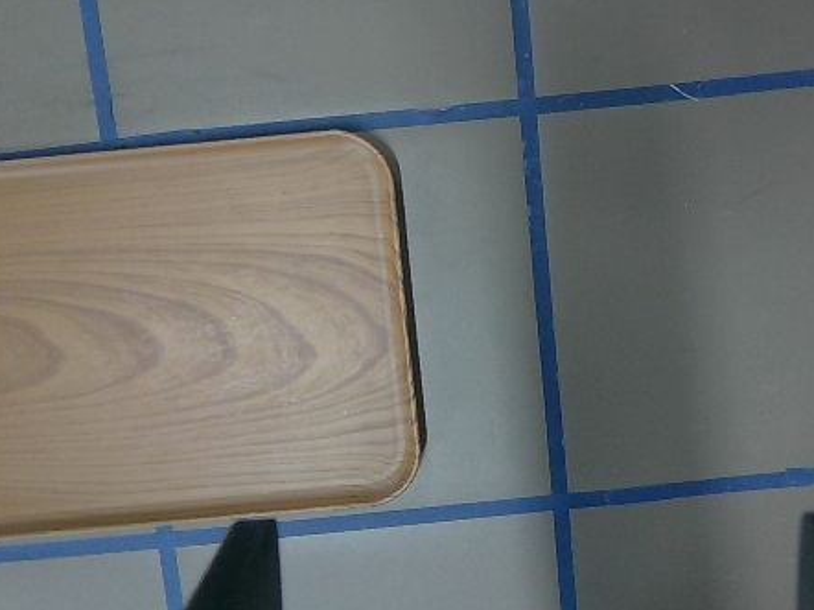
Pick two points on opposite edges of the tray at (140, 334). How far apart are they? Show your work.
Physical size ~ 22.5 cm
Edges: (127, 152), (159, 521)
Size in pixels = sqrt((159 - 127)**2 + (521 - 152)**2) = 370 px
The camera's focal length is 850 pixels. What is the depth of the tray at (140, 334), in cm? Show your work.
Depth = focal length * physical size / size in pixels = 850 * 22.5 / 370 = 51.7 cm
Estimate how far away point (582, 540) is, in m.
0.528
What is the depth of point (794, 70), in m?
0.495
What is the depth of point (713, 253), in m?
0.507
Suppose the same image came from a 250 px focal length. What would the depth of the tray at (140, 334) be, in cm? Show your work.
Depth = focal length * physical size / size in pixels = 250 * 22.5 / 370 = 15.2 cm
